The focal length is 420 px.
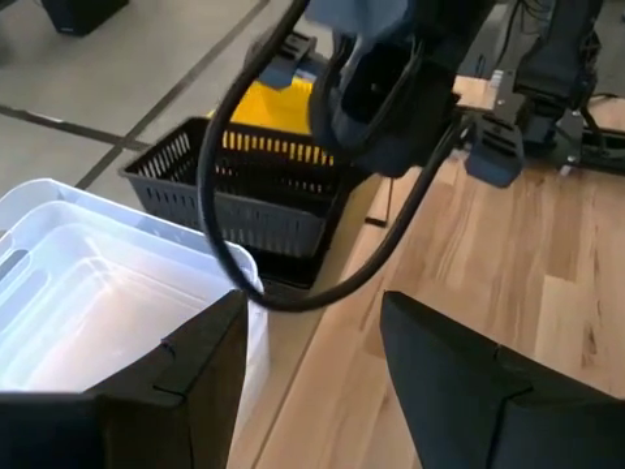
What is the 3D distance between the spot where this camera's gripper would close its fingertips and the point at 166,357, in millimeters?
50

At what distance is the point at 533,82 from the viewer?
1.922 feet

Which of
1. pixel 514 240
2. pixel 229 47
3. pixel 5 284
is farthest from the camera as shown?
pixel 229 47

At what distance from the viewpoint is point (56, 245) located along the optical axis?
311 millimetres

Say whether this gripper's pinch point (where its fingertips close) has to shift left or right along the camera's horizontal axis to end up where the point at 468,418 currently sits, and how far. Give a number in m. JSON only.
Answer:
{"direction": "right", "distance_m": 0.022}

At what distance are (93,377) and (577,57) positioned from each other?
2.108 feet

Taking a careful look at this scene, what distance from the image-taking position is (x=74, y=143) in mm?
2198

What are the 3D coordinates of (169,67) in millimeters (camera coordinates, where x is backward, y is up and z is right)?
(-2619, 1062, -907)

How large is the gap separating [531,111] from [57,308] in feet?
2.060

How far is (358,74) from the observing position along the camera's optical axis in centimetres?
24.0

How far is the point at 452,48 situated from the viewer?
24.9 centimetres

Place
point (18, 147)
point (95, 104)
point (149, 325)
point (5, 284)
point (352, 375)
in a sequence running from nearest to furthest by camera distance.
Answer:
point (5, 284)
point (149, 325)
point (352, 375)
point (18, 147)
point (95, 104)

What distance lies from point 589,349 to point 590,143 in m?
0.322

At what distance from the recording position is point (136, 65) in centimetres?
265.9

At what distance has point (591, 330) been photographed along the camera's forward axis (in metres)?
0.478

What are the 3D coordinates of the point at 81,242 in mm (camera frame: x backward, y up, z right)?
(-323, -7, -184)

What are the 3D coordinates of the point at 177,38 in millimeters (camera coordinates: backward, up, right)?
(-2840, 1348, -929)

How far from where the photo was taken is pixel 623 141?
0.628 meters

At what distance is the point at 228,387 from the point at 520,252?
541 millimetres

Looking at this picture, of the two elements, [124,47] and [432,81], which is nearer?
[432,81]

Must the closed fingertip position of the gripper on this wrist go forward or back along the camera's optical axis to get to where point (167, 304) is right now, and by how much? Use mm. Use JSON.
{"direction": "forward", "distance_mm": 236}

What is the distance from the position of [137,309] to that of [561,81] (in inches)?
22.91

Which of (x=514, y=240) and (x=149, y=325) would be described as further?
(x=514, y=240)

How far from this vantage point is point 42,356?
0.318 metres

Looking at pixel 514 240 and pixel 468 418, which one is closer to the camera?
pixel 468 418

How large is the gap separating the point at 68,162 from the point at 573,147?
2.233 meters

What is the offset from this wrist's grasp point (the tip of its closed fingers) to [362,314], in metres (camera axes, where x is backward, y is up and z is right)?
(-0.397, -0.075, 0.056)
